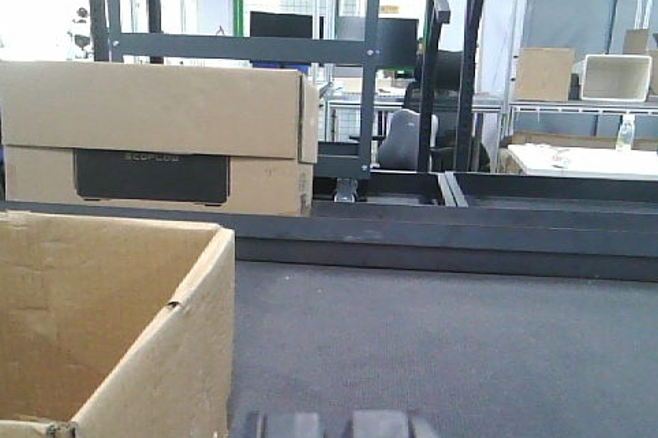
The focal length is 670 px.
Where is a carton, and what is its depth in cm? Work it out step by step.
Pixel: (159, 137)
Endpoints: (154, 207), (159, 66)
Apparent size = √((159 - 154)² + (207 - 66)²) = 141 px
Real size ≈ 21.8 cm
Distance = focal length × real size / apparent size = 670 × 21.8 / 141 = 103.6 cm
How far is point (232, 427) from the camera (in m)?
0.622
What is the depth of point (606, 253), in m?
1.023
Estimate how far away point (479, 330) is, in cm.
84.6
